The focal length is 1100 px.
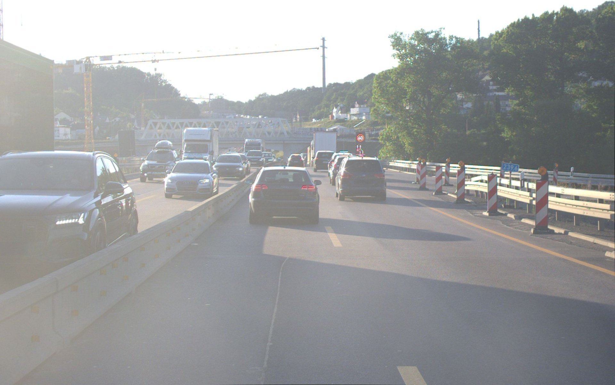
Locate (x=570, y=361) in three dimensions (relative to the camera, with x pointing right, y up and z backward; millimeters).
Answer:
(2121, -1371, -8789)

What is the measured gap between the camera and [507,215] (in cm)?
3158

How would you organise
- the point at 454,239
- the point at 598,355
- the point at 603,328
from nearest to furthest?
the point at 598,355 < the point at 603,328 < the point at 454,239

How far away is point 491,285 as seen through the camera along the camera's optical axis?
14.2m

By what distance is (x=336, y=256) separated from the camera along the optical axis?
18469 millimetres

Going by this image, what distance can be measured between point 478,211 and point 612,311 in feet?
72.6

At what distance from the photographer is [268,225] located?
2634 cm

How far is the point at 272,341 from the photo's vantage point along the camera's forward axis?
981cm

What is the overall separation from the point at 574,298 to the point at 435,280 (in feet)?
7.62

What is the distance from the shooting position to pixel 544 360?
882 cm

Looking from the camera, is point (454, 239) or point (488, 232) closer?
point (454, 239)

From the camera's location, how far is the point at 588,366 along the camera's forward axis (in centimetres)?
853

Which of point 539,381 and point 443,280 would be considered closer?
point 539,381

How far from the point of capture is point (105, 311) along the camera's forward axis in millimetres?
10730

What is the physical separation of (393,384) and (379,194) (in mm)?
32119

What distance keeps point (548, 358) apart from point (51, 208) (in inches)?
283

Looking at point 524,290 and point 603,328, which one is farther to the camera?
point 524,290

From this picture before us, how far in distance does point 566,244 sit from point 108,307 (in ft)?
41.4

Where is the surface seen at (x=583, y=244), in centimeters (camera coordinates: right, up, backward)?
(542, -109, -2144)

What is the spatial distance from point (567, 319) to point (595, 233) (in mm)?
13182

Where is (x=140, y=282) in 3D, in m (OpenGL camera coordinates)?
(-1.94, -1.10, -12.94)

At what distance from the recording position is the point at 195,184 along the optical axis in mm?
41757

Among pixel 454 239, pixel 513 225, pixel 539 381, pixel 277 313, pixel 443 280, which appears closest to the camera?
pixel 539 381
